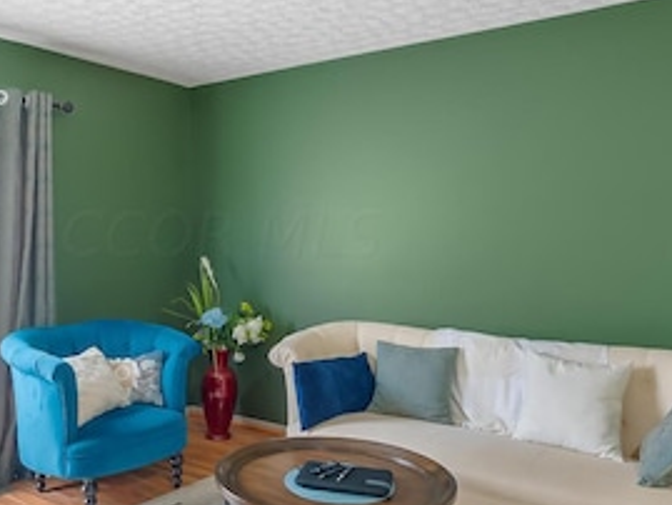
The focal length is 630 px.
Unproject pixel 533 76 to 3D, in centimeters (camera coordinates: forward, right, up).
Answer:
(375, 104, 98)

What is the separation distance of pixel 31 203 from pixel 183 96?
179cm

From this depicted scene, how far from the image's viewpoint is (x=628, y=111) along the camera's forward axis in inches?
140

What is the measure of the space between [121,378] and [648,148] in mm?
2990

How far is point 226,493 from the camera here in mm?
2262

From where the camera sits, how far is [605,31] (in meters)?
3.57

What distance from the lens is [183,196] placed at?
4.87 m

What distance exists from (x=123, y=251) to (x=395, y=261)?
6.11ft

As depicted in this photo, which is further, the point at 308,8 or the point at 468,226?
the point at 468,226

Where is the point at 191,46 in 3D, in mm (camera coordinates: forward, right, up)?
(3840, -935, 1294)

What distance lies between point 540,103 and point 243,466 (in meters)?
2.54

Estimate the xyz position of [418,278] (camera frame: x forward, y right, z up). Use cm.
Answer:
(412, 46, -16)

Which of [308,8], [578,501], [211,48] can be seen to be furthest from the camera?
[211,48]

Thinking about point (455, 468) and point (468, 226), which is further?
point (468, 226)

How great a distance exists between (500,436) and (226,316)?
2023 mm

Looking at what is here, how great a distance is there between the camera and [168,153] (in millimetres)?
4710

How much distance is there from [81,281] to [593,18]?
3.33 metres

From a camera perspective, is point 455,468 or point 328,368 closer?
point 455,468

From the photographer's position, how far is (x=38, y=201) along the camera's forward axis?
11.6 feet

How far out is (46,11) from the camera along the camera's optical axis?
3055 millimetres

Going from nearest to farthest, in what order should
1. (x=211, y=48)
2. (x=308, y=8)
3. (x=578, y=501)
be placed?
(x=578, y=501)
(x=308, y=8)
(x=211, y=48)

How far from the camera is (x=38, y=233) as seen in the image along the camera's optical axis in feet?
11.6

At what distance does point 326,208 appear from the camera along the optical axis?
443 centimetres
